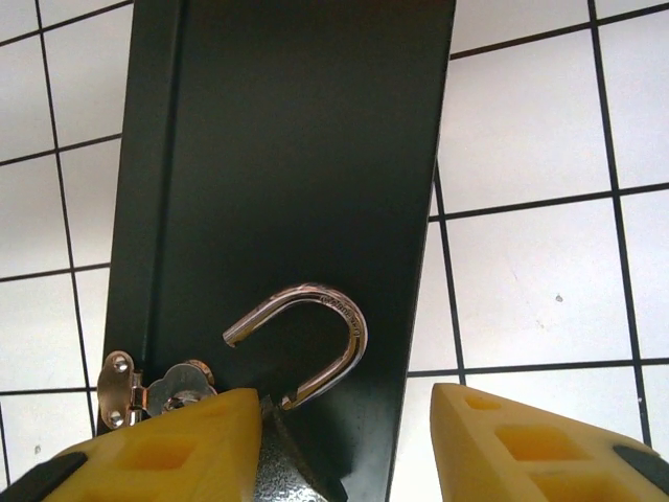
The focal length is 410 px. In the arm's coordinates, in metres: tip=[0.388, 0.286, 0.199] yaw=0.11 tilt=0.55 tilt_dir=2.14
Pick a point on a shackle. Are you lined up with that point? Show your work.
Shackle: pixel (356, 333)
Going straight down, the gripper lands at: (352, 395)
Error right in the picture: about 0.002 m
Error up in the picture: about 0.016 m
Picture right, in the arm's axes = (cos(yaw), sin(yaw)) = (cos(0.11), sin(0.11)) = (0.994, 0.110)
Picture up, in the arm's axes = (-sin(yaw), cos(yaw)) = (-0.110, 0.994)
Move = error right * picture right + error up * picture up = 0.002 * (0.994, 0.110) + 0.016 * (-0.110, 0.994) = (0.000, 0.016) m
Goal = tip + move = (0.388, 0.286) + (0.000, 0.016) = (0.388, 0.302) m
Distance to move = sqrt(0.000^2 + 0.016^2) = 0.016 m
Lined up (within 0.02 m)? 0.016 < 0.02, so yes
